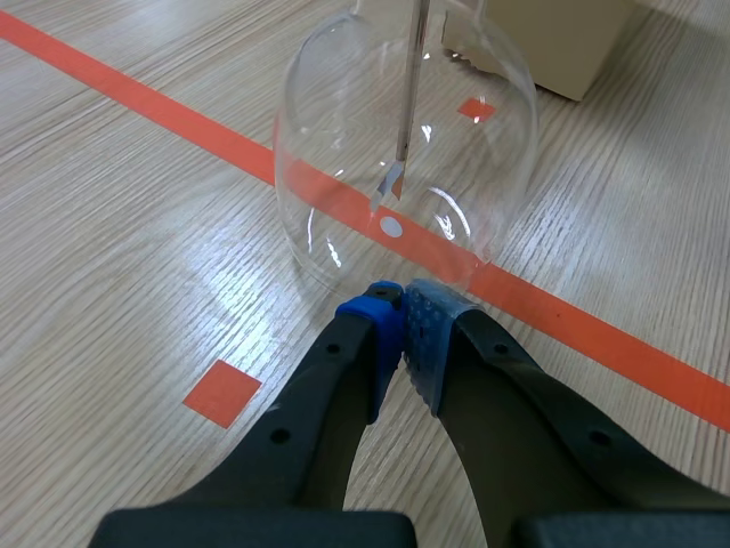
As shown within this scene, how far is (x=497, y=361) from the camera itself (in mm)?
98

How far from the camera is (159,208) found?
20.7 centimetres

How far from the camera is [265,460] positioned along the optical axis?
7.2 centimetres

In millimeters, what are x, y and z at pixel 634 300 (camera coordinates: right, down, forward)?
(117, 8, 195)

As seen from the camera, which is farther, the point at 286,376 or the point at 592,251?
the point at 592,251

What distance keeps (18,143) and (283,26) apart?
0.177 meters

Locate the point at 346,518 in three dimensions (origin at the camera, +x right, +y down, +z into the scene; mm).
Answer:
(-2, 26, 49)

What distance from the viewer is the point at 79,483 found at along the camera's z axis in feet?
0.464

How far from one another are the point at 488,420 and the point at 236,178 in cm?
17.2

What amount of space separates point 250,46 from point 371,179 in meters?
0.147

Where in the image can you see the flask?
(405, 159)

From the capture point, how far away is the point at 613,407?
16.6 centimetres

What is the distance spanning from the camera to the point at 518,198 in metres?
0.225

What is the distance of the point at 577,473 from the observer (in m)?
0.071

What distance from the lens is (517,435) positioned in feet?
0.292

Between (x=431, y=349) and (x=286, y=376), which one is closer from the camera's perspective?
(x=431, y=349)

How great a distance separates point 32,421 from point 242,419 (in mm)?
71

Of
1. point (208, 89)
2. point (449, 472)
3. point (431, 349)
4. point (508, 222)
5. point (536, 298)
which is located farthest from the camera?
point (208, 89)
